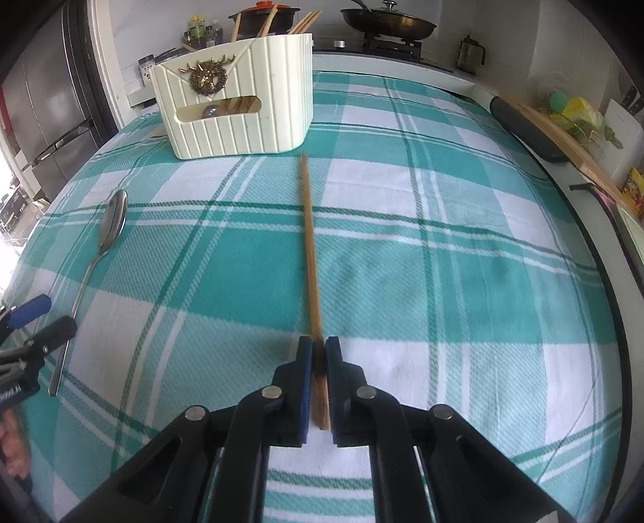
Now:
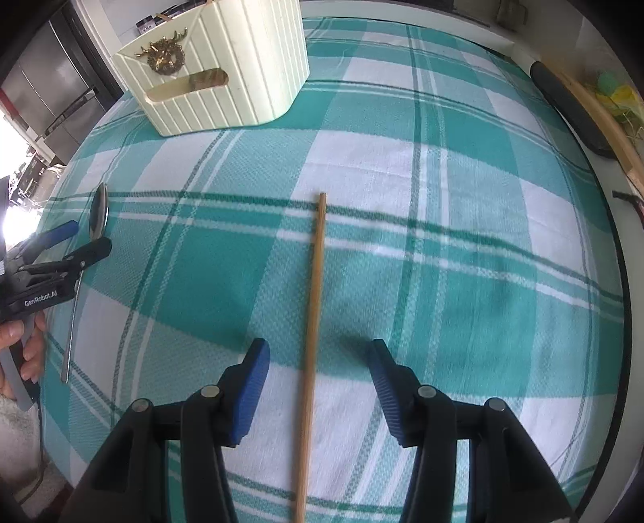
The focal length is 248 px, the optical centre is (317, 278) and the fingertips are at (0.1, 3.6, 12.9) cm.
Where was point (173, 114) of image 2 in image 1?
[198, 136]
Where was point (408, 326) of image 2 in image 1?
[438, 293]
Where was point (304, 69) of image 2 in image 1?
[311, 112]
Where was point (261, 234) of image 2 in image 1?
[300, 231]
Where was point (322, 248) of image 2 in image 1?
[356, 240]
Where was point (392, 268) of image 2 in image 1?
[414, 252]
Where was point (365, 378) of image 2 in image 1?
[416, 338]
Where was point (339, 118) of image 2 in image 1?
[346, 150]
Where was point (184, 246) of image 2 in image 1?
[220, 244]
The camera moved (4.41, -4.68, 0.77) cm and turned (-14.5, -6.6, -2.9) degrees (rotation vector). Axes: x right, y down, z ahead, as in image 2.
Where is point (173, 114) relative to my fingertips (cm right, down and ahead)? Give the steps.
Same point in image 1: (198, 136)
Lens distortion: too large to triangulate
Depth ≈ 16.9 cm
Right of the camera ≈ -13.9 cm
Down from the camera ≈ -15.8 cm
From the fingertips = (right, down, depth) - fingertips = (-13.9, -15.8, 16.9) - (0.1, 3.6, 12.9) = (-14.0, -19.4, 4.0) cm
Would the fingertips close on that exact spot? no
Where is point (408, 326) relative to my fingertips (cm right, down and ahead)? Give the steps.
Same point in image 1: (438, 293)
Lens distortion: small
Without the rotation = (438, 293) rotated by (14.5, 6.6, 2.9) degrees = (478, 236)
Disparity in y = 236 - 326 = -90 px
Pixels from centre = 236 - 278 = -42 px
Depth = (focal length * move down - pixels from centre * move ahead) / disparity = (248 * (-4.68) - (-42) * 0.77) / (-90) = (-1160.64 - (-32.34)) / (-90) = -1128.3 / (-90) = 12.5 cm
Right of the camera ≈ 4.9 cm
Down from the camera ≈ 2.6 cm
From the fingertips = (right, down, depth) - fingertips = (4.9, 2.6, 12.5) - (0.1, 3.6, 12.9) = (4.8, -1.0, -0.4) cm
Would the fingertips close on that exact spot? maybe
